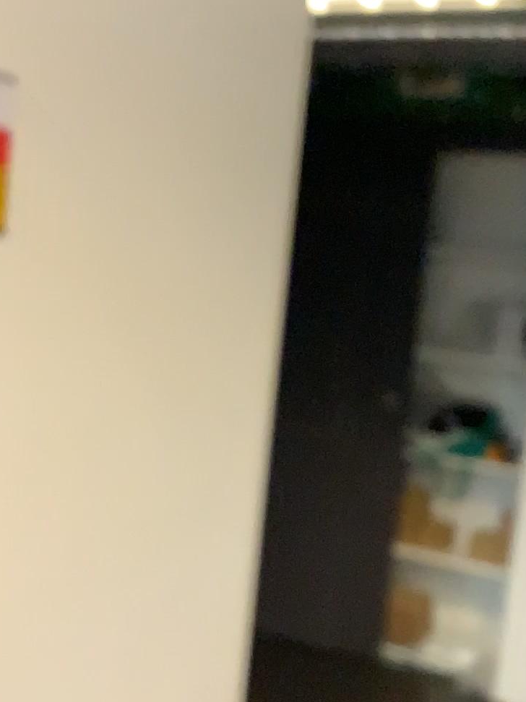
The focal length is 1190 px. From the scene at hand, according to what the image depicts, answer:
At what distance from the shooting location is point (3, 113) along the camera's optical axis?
1.68 metres

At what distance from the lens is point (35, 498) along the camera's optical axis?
1844 millimetres

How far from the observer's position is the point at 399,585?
477 cm

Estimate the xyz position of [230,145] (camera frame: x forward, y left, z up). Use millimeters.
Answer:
(2204, 58, 374)

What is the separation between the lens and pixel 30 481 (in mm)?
1829

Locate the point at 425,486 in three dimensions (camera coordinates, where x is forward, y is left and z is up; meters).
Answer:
(4.76, -0.66, -0.55)

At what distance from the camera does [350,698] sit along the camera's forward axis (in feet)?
13.9

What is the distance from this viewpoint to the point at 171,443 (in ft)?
7.06

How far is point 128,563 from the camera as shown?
6.82 feet

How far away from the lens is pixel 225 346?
227 centimetres

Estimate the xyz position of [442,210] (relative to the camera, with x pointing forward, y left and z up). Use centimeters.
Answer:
(480, -72, 56)

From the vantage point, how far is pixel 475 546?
4729mm
